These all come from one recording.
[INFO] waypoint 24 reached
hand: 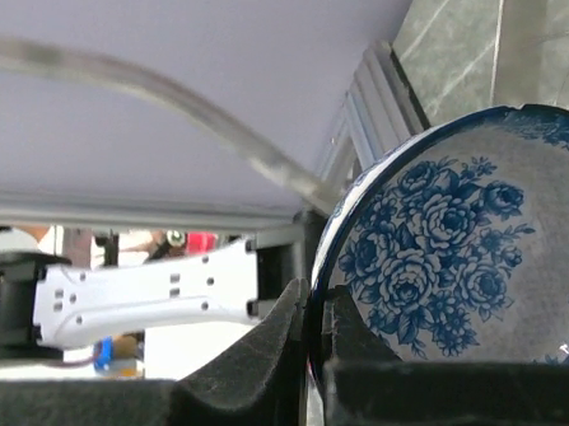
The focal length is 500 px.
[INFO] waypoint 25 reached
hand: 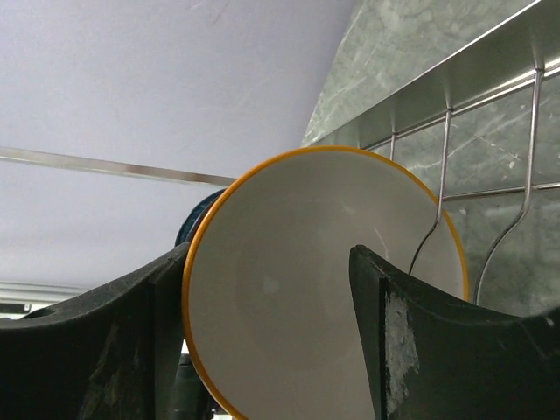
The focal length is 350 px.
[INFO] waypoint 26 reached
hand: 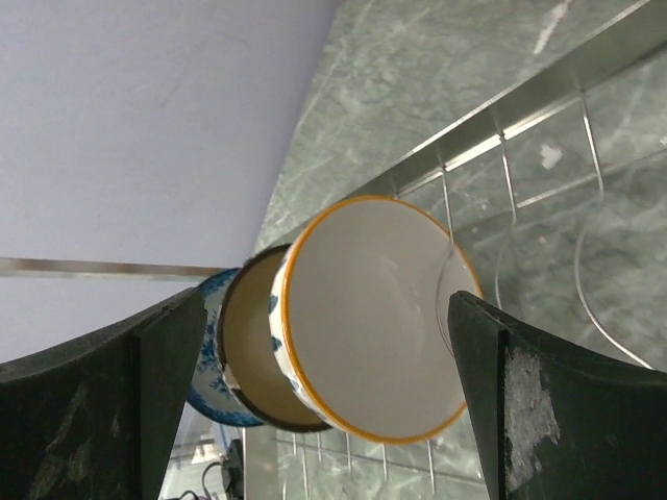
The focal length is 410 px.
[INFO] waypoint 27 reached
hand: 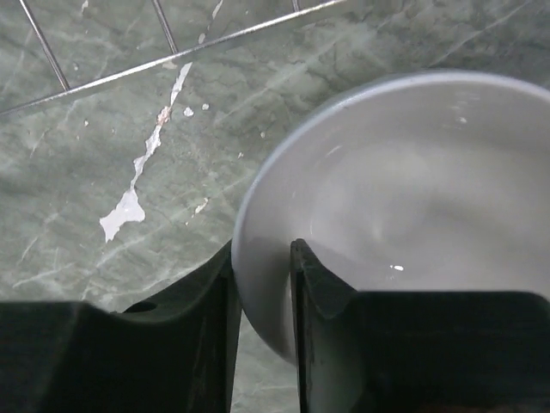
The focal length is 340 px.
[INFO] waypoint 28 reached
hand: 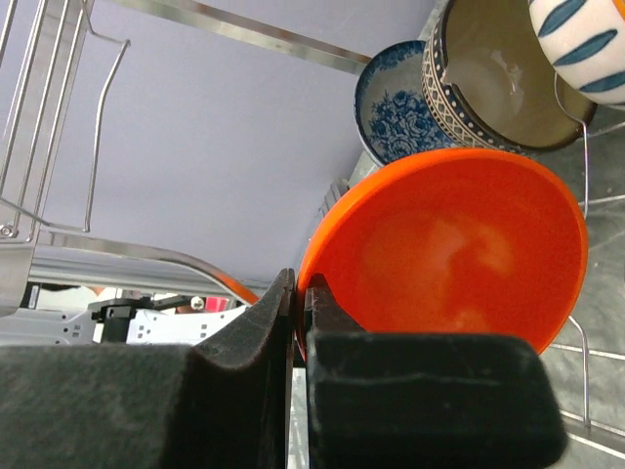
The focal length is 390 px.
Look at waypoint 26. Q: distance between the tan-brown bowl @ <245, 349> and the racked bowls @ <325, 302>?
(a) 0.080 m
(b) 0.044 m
a

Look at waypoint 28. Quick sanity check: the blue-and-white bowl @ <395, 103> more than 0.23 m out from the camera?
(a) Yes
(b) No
a

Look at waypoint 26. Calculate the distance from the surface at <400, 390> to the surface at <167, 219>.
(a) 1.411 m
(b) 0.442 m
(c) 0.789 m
b

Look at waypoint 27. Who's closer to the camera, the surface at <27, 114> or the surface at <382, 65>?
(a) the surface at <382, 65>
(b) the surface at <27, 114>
a

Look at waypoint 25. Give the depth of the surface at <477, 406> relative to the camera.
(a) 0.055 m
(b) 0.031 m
a

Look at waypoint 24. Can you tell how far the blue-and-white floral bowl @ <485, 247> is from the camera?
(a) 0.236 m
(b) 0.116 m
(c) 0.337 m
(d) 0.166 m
d

